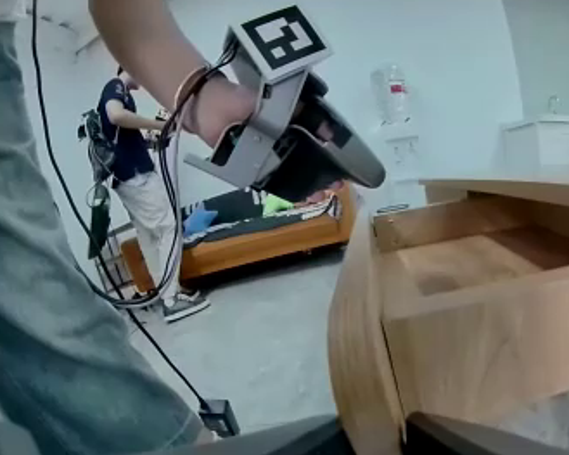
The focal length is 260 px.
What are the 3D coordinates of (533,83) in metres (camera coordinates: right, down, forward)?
(2.090, -1.537, 1.632)

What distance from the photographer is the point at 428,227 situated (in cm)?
32.3

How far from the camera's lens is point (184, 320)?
1.479 m

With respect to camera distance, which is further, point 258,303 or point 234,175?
point 258,303

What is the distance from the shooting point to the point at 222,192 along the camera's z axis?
2432 mm

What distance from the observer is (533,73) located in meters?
1.621

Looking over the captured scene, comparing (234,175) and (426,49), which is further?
(426,49)

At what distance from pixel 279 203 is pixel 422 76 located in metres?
1.544

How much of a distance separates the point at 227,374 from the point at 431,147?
83.39 inches

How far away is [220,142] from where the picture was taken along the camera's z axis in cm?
23.6

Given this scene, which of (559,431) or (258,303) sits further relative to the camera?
(258,303)

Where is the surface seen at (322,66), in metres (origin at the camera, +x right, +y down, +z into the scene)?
(0.224, -1.332, 2.103)

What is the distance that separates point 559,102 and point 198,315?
10.892 ft

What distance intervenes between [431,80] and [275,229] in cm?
173.5

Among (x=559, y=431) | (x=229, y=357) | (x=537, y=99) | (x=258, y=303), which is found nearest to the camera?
(x=559, y=431)

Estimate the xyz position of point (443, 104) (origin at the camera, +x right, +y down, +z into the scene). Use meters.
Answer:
(1.202, -1.091, 1.858)

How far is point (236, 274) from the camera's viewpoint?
2.135m

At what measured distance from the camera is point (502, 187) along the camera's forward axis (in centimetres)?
19.7

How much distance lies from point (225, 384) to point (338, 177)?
2.519 ft

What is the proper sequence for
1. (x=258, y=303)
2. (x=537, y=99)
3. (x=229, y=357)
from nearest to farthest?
(x=229, y=357) < (x=258, y=303) < (x=537, y=99)

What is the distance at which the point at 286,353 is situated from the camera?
81.4cm

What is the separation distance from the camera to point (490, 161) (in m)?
1.790

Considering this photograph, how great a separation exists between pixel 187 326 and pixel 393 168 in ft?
5.368
